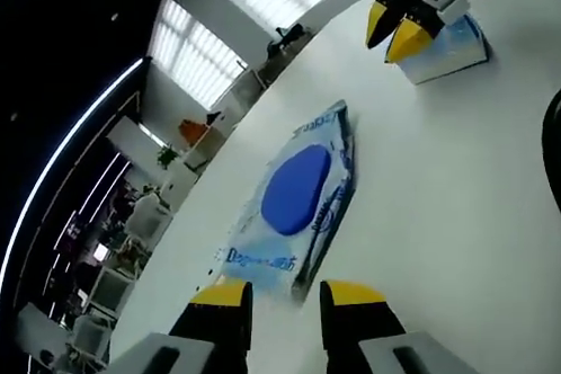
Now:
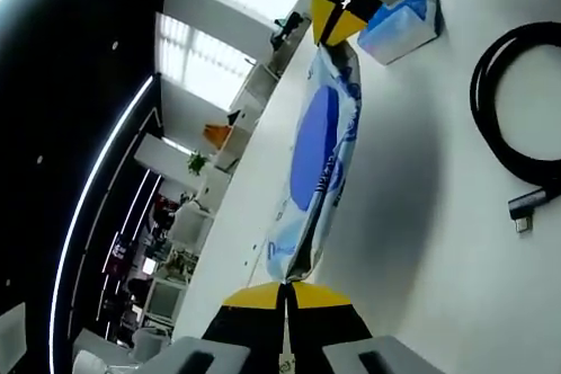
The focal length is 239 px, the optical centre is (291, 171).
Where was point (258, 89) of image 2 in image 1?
[243, 94]
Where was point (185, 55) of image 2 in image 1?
[180, 44]
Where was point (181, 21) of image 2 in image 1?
[185, 9]
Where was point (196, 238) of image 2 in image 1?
[152, 233]
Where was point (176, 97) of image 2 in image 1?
[161, 85]
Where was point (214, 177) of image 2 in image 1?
[181, 174]
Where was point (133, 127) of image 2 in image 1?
[112, 106]
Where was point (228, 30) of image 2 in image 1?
[227, 29]
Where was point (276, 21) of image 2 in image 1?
[278, 30]
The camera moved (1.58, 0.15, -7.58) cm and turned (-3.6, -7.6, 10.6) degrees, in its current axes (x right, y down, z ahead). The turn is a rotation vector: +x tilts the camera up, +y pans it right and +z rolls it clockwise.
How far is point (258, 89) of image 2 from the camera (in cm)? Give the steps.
In image 1: (243, 94)
Lens distortion: small
Without the rotation = (243, 94) rotated by (3.6, 7.6, -10.6) degrees = (260, 86)
Shift in y = 86 - 89 = -3 px, too small to triangulate
Depth by eye ≈ 268.7 cm
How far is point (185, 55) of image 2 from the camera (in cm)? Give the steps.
In image 1: (180, 44)
Lens distortion: too large to triangulate
Depth by eye ≈ 352.4 cm
